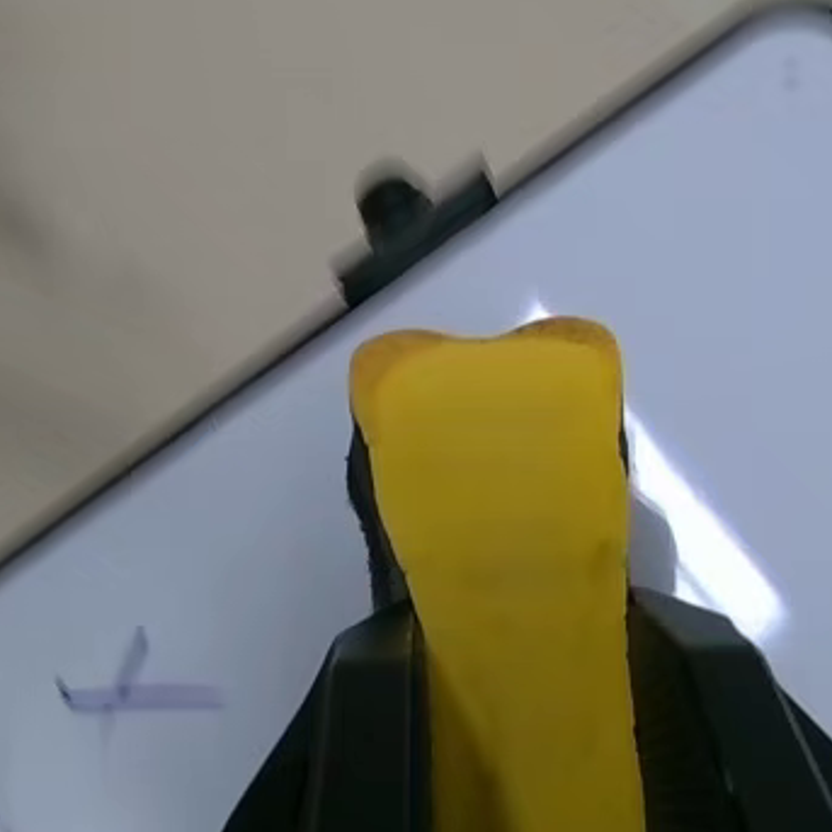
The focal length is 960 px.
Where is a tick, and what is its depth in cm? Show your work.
Position in the image: (132, 687)
Edge pixels: (136, 629), (140, 711)
Size in the image = sqrt((140 - 136)^2 + (711 - 629)^2) = 82 px
Actual size: about 1.4 cm
Distance from the camera = focal length * actual size / size in the image = 960 * 1.4 / 82 = 16.4 cm
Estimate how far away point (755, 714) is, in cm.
7.3
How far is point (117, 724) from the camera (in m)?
0.16
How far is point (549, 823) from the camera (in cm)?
9.1
